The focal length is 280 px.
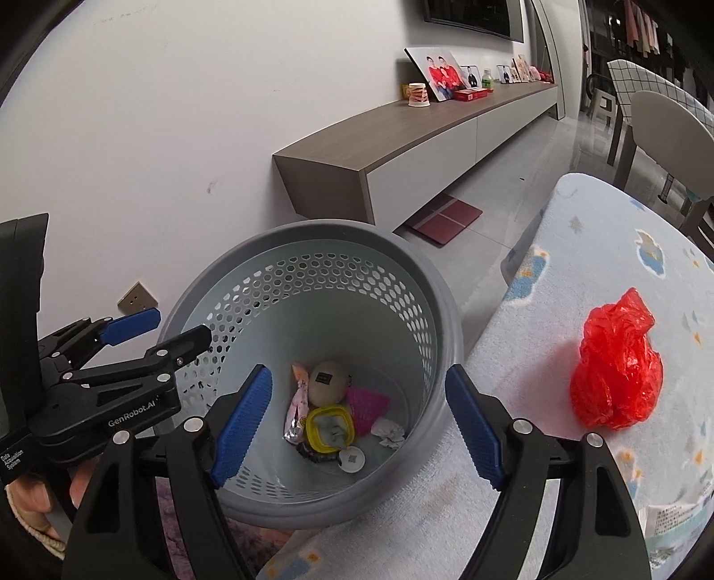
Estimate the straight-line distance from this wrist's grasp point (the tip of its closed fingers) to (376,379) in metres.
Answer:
0.281

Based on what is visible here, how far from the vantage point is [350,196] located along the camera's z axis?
538 millimetres

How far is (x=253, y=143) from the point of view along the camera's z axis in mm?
568

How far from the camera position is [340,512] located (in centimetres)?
11.6

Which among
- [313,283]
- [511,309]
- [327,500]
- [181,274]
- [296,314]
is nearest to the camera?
[327,500]

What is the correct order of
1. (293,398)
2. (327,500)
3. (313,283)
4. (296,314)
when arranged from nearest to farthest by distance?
(327,500) < (313,283) < (296,314) < (293,398)

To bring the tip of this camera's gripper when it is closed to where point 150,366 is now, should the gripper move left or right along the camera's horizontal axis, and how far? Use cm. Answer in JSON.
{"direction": "left", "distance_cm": 11.0}

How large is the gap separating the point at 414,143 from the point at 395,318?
1.489 ft

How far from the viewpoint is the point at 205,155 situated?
0.498 m

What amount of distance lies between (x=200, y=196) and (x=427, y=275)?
23.71 inches

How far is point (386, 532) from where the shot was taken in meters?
0.116

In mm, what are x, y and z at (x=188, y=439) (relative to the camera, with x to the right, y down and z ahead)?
(-51, 40, 63)

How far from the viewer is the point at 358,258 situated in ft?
0.873

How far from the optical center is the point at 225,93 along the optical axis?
1.433 ft

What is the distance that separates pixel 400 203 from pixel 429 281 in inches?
18.79

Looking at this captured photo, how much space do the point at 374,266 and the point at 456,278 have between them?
579 millimetres

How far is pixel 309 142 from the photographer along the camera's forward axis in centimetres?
62.4

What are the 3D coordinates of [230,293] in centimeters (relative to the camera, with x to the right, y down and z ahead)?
(-14.1, -1.2, 27.9)

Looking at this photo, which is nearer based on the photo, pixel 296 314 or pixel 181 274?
pixel 296 314

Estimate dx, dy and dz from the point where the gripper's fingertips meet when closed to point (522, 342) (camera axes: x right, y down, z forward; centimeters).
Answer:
(11.7, -0.9, 4.2)

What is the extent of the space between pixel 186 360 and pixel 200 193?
1.863ft

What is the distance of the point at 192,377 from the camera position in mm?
236

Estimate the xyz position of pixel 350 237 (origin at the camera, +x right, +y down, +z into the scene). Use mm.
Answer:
(-8, -63, 253)

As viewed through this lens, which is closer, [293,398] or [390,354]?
[390,354]

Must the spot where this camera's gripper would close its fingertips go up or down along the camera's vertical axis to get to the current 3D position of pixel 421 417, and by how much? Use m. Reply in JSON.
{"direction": "down", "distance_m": 0.026}

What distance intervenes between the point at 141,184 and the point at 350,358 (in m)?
0.579

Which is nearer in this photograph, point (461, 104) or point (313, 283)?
point (313, 283)
